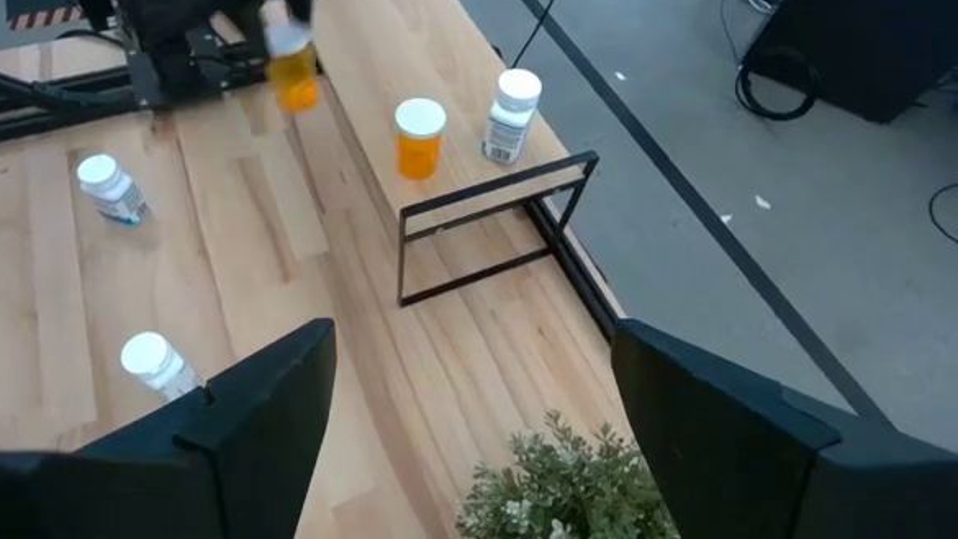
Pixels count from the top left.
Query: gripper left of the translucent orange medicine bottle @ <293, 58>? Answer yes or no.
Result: No
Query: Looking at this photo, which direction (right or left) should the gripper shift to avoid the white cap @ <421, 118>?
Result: Right
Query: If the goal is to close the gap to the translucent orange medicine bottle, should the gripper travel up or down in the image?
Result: Up
